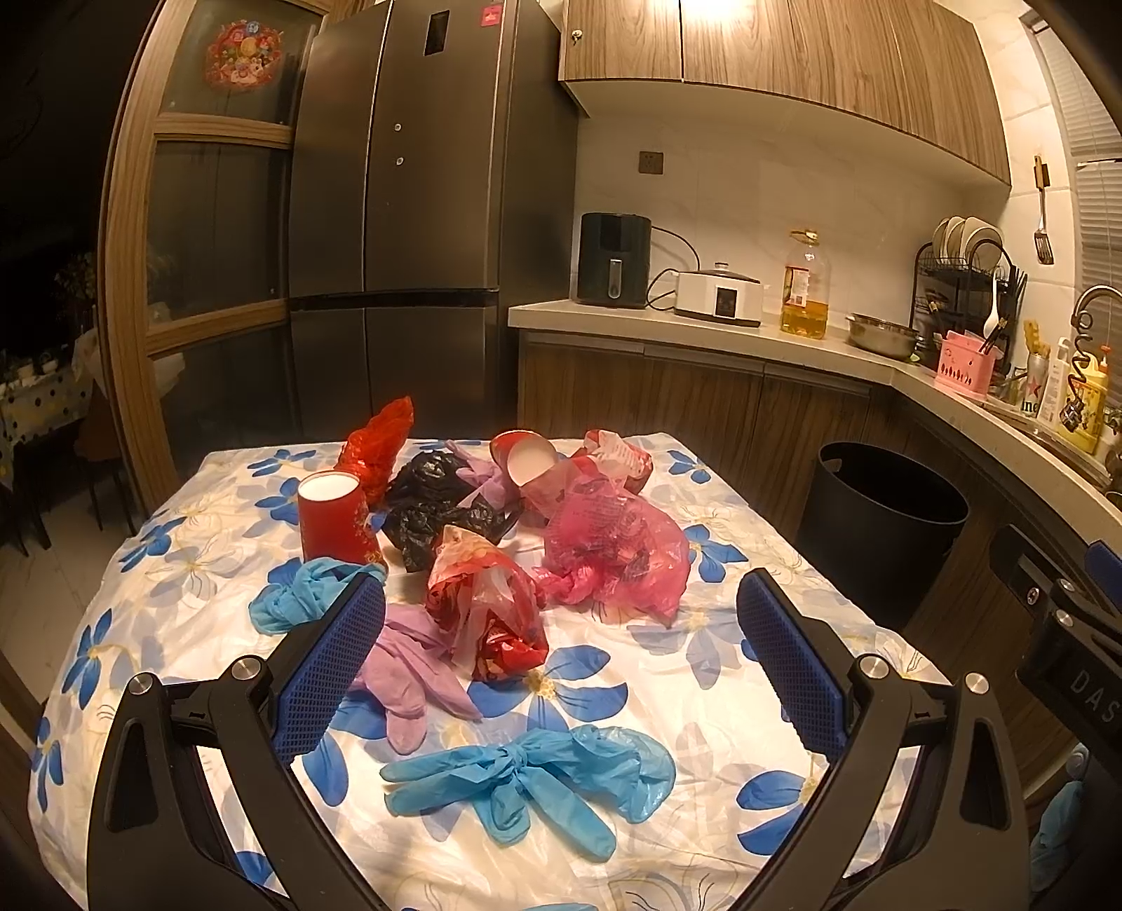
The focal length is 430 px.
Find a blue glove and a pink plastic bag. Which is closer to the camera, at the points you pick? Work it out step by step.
Blue glove: at (621, 766), depth ≈ 18.5 cm
Pink plastic bag: at (617, 551), depth ≈ 31.3 cm
Depths: 18.5 < 31.3
Answer: blue glove
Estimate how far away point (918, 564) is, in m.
0.34
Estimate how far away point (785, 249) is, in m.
1.23
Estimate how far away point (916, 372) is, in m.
0.79
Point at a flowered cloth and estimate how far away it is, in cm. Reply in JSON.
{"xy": [212, 545], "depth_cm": 32.0}
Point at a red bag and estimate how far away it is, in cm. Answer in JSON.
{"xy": [368, 453], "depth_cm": 40.2}
